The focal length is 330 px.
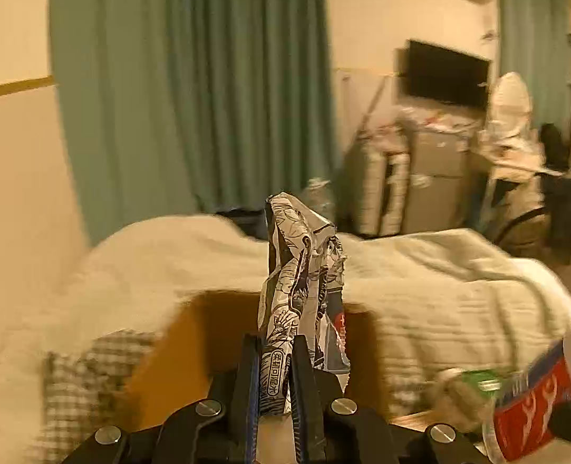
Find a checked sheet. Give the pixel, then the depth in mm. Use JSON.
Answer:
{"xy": [73, 397], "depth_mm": 329}

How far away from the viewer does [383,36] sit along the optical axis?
6.131 ft

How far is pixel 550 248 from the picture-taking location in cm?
136.6

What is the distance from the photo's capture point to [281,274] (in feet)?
0.468

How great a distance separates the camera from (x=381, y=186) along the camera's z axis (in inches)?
75.70

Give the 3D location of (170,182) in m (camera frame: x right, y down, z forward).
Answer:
(-0.570, -0.252, 1.533)

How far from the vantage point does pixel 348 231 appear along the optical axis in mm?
2205

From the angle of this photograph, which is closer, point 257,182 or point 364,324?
point 364,324

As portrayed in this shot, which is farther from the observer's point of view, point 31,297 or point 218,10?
point 218,10

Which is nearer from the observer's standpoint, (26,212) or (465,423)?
(465,423)

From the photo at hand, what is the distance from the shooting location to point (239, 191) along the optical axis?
2398 mm

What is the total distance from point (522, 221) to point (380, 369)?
1.780 meters

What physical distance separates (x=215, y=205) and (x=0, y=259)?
75.57 inches

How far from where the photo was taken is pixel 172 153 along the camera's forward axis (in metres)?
1.532

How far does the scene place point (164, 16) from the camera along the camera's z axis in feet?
4.420

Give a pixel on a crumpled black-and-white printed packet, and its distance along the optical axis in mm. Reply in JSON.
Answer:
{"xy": [302, 292], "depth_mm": 141}

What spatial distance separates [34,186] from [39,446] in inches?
21.05

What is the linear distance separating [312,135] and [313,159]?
173mm

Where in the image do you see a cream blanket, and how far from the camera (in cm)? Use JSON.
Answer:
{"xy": [442, 271], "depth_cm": 72.1}

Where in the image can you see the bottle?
(569, 387)

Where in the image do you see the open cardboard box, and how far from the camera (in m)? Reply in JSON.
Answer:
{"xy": [200, 355], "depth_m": 0.366}

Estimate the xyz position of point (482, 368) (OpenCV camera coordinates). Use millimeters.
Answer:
(323, 212, 421)
